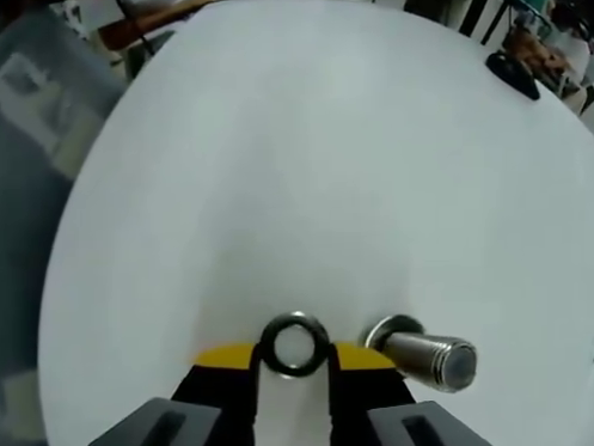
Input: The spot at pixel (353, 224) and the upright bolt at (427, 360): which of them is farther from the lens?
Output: spot at pixel (353, 224)
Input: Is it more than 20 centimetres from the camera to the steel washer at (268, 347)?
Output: no
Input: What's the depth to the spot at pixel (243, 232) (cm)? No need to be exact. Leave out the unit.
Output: 14
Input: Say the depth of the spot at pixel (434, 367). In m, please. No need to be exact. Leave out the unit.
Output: 0.06
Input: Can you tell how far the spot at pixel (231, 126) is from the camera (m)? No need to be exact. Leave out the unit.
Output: 0.16
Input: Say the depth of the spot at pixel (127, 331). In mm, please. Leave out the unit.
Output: 115
